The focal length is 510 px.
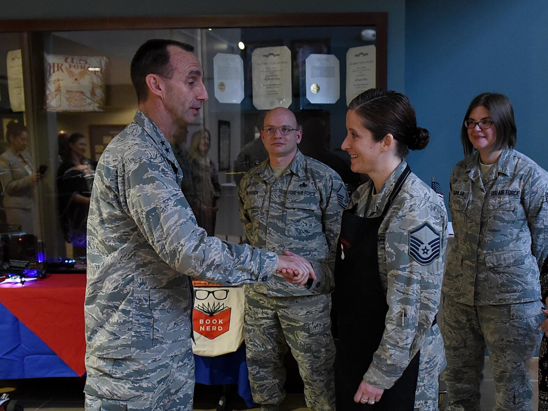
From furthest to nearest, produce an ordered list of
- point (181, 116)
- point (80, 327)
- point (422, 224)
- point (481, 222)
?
point (80, 327) > point (481, 222) > point (181, 116) > point (422, 224)

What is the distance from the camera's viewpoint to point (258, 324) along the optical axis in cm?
298

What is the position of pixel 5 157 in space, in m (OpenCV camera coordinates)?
(-1.91, -0.35, 3.73)

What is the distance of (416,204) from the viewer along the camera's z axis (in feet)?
5.32

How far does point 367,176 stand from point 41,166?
90.2 inches

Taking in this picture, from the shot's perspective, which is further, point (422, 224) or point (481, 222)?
point (481, 222)

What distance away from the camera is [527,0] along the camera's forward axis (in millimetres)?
3537

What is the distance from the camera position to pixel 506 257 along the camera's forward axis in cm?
254

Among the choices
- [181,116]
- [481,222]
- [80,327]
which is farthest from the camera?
[80,327]

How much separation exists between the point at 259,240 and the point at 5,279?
1698 mm

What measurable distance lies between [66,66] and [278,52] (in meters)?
1.48

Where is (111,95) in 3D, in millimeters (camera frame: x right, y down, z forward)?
(-1143, -773, 3652)

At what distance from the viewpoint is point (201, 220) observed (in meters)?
3.64

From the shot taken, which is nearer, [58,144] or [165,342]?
[165,342]

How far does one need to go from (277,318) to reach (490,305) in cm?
116

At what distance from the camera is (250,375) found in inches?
120

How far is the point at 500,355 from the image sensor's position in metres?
2.54

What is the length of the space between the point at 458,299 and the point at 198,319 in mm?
1514

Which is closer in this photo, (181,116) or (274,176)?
(181,116)

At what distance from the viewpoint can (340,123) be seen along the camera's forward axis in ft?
11.6

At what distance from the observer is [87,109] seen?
3657 millimetres

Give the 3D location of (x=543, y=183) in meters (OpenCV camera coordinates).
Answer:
(1.35, -0.11, 2.54)

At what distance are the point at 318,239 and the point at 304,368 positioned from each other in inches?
29.1
